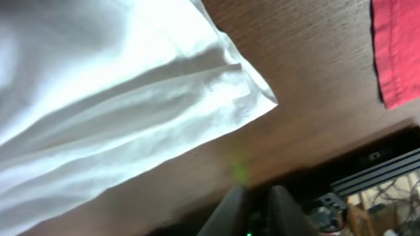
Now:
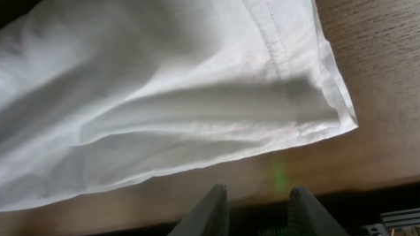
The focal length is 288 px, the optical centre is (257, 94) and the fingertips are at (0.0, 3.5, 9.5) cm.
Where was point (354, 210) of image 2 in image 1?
[305, 185]
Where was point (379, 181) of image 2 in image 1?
[322, 154]
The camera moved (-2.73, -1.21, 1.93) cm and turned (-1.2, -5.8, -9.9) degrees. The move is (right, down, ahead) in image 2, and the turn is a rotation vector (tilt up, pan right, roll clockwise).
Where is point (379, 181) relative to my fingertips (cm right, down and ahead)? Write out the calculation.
Same point in image 1: (322, 154)
Lens distortion: small
Without the rotation = (322, 154) rotated by (1.2, 5.8, 9.9) degrees = (342, 162)
Shift in x = 342 - 379 = -37 px
Pixels from centre = 342 - 257 = 85 px
Depth = (focal length · move right - pixels from centre · move ahead) / shift = (288 · (-2.73) - 85 · 1.93) / (-37) = (-786.24 - 164.05) / (-37) = -950.29 / (-37) = 25.7 cm
Right of the camera = (x - centre x) · depth / focal length = (379 - 257) · 25.7 / 288 = 10.9 cm
Down from the camera = (y - centre y) · depth / focal length = (181 - 94) · 25.7 / 288 = 7.8 cm
From the fingertips = (right, down, depth) - fingertips = (10.9, 7.8, 25.7) - (0.0, 3.5, 9.5) = (10.9, 4.3, 16.2) cm
Between the fingers? no
